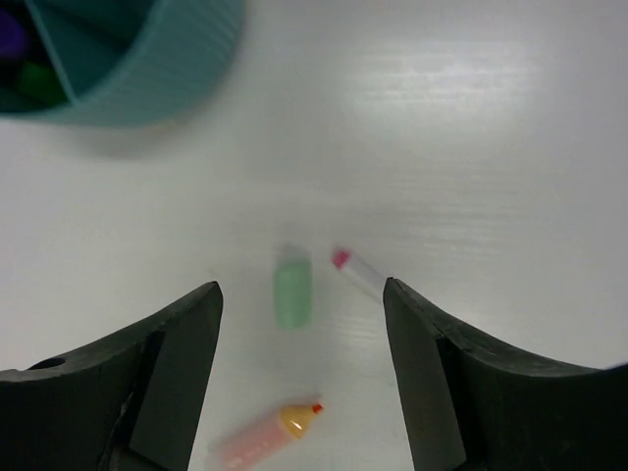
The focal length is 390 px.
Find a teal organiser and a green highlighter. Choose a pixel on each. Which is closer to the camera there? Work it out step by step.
Teal organiser: at (133, 61), depth ≈ 15.1 cm
Green highlighter: at (292, 272), depth ≈ 24.6 cm
Comparison: 15.1 < 24.6
Closer to the camera: teal organiser
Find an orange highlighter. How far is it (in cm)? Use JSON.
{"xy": [287, 426], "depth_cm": 26.4}
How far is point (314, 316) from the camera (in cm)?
25.5
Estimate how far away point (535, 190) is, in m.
0.218
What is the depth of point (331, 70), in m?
0.221
